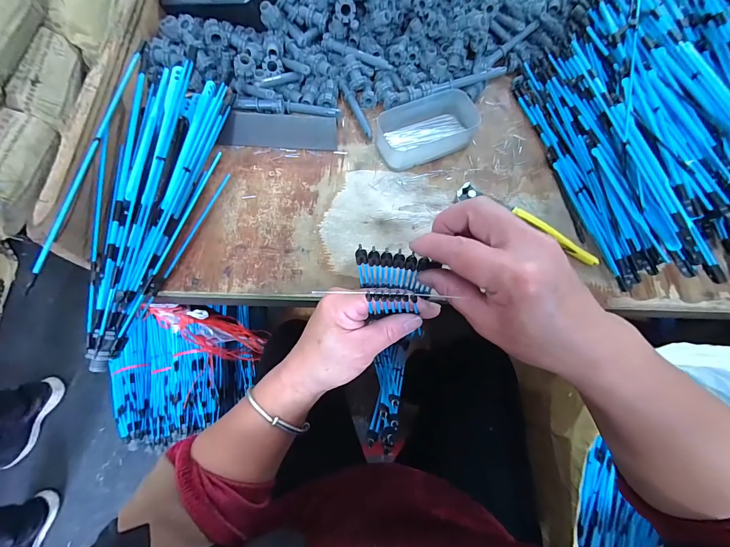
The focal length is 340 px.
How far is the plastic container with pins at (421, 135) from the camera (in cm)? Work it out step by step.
Opposite edges: (376, 147), (479, 112)
Real size ≈ 13.2 cm
Apparent size = √((479 − 376)² + (147 − 112)²) = 109 px
Distance = focal length × real size ÷ apparent size = 340 × 13.2 ÷ 109 = 41.2 cm
